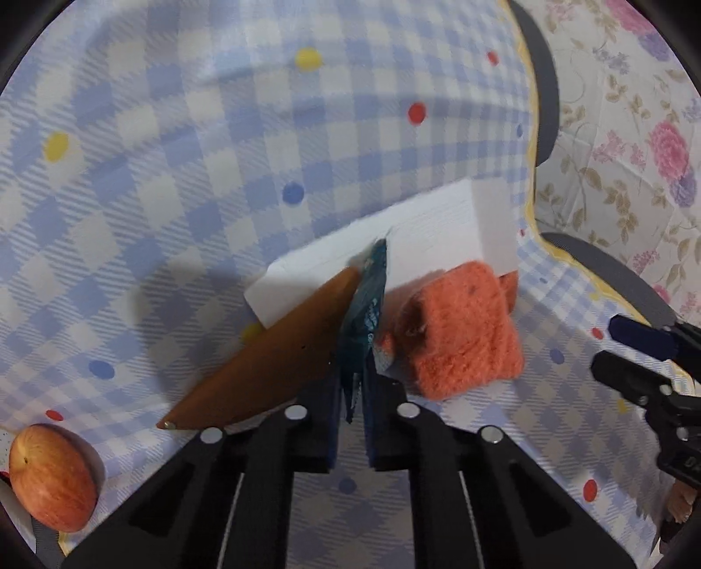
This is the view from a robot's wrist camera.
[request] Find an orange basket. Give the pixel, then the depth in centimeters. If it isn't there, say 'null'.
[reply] null
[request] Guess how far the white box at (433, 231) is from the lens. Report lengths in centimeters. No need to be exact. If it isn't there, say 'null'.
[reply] About 14 cm
